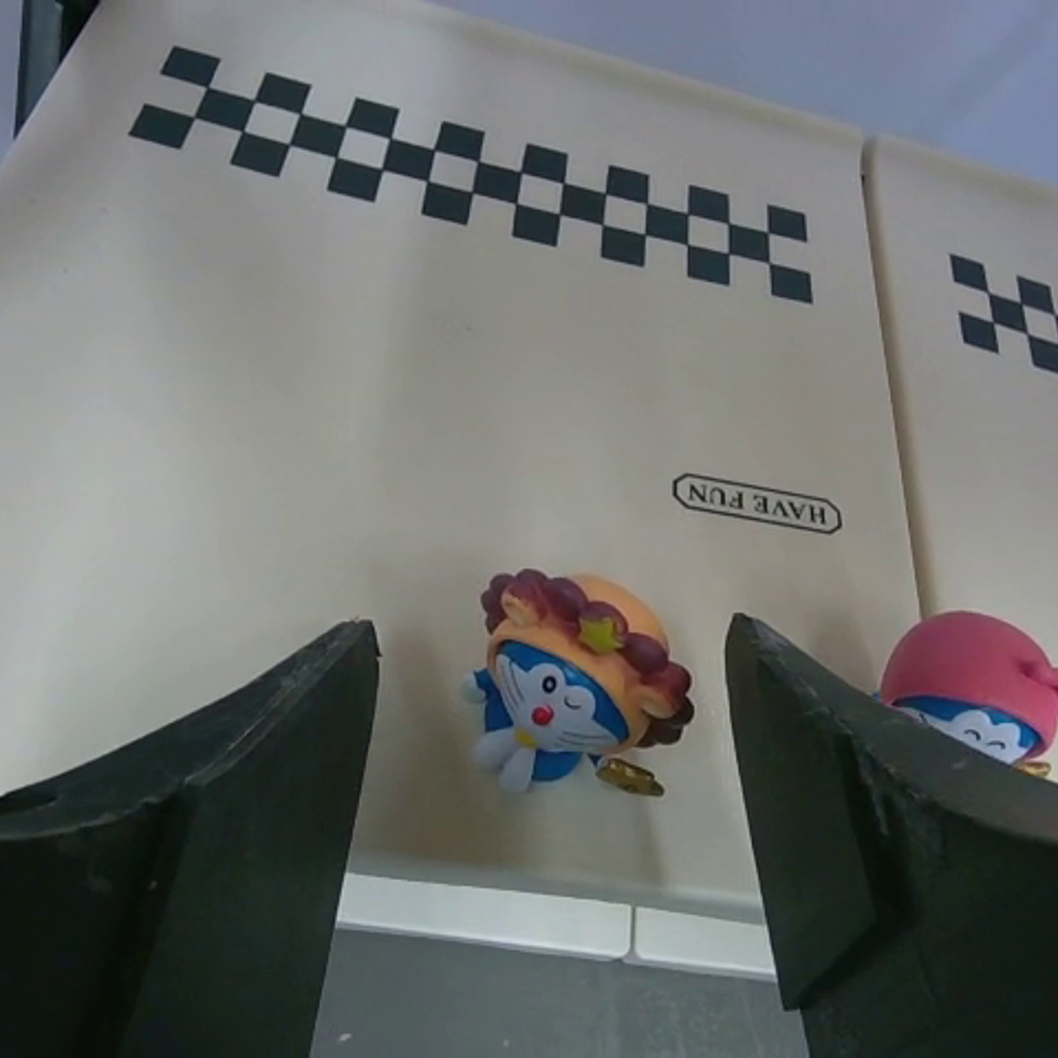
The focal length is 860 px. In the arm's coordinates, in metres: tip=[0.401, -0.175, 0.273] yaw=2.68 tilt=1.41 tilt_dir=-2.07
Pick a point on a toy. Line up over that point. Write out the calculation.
Toy: at (578, 682)
Where the gripper would land: (547, 641)
Offset right in the image: about 0.001 m
Offset up in the image: about -0.013 m
Image right, in the arm's axes = (cos(yaw), sin(yaw)) = (cos(2.68), sin(2.68)) = (-0.895, 0.445)
Image up, in the arm's axes = (-sin(yaw), cos(yaw)) = (-0.445, -0.895)
Move = offset right * image right + offset up * image up = 0.001 * (-0.895, 0.445) + (-0.013) * (-0.445, -0.895) = (0.005, 0.012) m
New position = tip + move = (0.401, -0.175) + (0.005, 0.012) = (0.406, -0.163) m
Length of the move = sqrt(0.005^2 + 0.012^2) = 0.013 m
Lined up before the move (within 0.02 m)? 0.013 < 0.02, so yes
